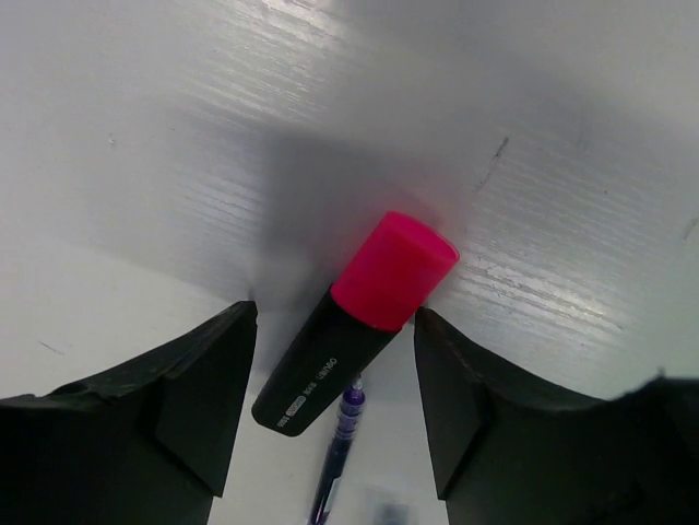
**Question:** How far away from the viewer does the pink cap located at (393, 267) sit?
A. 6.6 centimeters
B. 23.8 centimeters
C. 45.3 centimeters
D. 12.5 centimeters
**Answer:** D

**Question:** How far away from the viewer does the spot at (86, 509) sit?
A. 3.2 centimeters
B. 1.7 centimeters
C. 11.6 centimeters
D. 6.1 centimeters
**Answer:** D

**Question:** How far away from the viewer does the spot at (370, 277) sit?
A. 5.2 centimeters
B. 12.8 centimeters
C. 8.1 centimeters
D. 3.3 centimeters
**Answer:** B

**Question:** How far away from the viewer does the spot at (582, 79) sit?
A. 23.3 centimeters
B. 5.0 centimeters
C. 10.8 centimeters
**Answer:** C

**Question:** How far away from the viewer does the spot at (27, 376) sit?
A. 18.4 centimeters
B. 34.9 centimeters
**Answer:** A

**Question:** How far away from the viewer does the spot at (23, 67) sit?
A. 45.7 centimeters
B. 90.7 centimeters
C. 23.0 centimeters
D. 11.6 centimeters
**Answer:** D

